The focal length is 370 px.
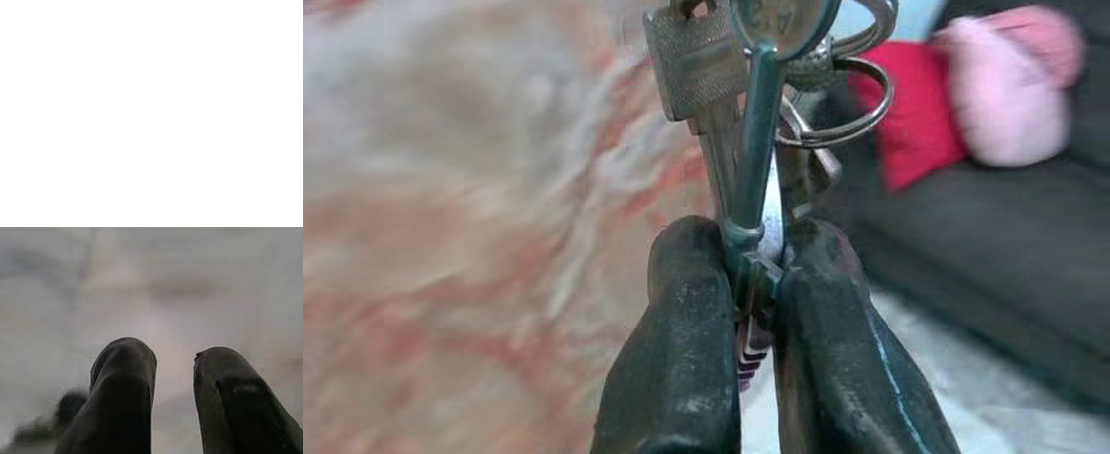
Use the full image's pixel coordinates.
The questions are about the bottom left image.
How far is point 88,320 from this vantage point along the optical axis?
657mm

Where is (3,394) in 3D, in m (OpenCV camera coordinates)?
(-0.262, 0.095, 0.636)

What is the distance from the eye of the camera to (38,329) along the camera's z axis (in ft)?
2.119

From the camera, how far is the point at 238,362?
0.292 feet

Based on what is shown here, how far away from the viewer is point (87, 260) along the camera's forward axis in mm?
660

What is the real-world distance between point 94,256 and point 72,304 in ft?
0.320

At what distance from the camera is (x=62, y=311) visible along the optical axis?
0.652m

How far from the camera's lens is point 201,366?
0.315ft

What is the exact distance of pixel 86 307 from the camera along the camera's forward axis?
0.657 metres

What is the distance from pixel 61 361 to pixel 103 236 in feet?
0.790

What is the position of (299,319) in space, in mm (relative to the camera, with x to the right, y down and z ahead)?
(316, -45, 778)

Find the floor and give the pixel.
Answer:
(265, 244)

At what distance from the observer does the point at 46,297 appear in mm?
649
